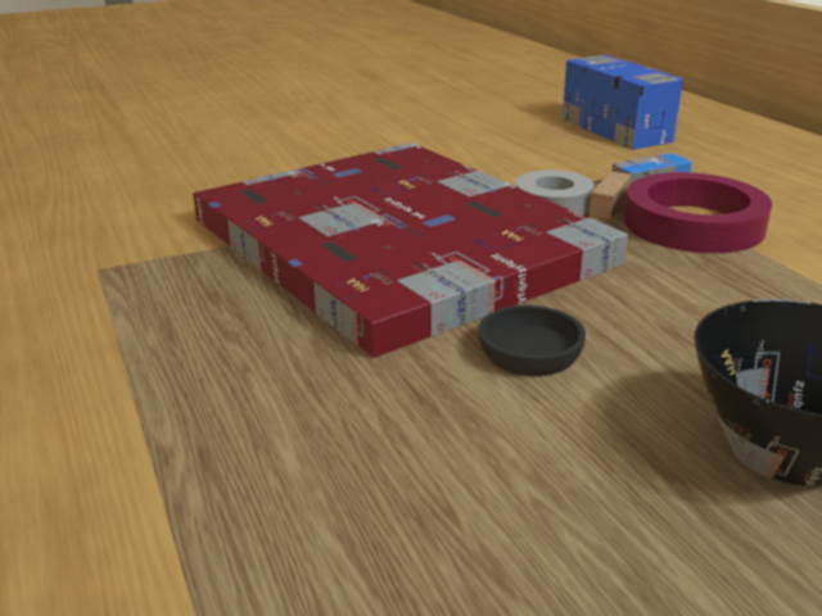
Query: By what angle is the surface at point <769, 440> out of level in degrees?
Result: 66°.
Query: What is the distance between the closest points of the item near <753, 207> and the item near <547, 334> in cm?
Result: 15.5 centimetres.
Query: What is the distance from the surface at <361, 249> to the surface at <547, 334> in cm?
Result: 14.0 centimetres.
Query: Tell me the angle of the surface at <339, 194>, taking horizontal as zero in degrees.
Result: 0°.
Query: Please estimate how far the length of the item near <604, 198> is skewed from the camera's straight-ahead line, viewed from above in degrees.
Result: 28°.
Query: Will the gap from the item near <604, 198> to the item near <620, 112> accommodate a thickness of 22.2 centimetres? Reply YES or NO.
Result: NO.
